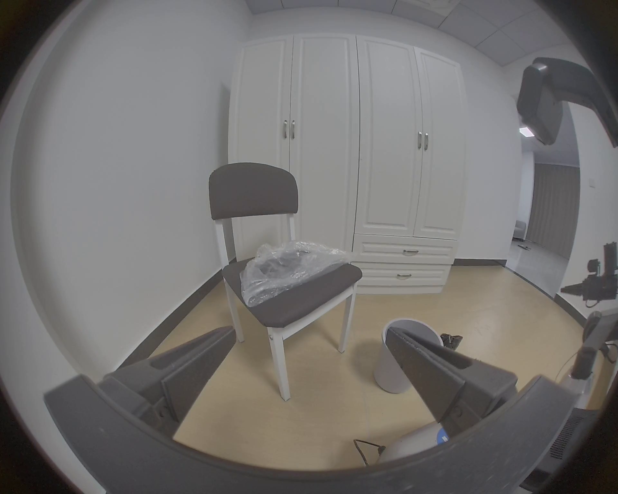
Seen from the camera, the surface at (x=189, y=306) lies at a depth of 34.6 in.
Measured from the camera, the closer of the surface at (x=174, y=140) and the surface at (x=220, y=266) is the surface at (x=174, y=140).
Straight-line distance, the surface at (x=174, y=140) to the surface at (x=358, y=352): 57.7 in.
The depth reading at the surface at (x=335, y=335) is 31.6 in.
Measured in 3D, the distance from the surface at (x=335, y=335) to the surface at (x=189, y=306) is 35.5 in.
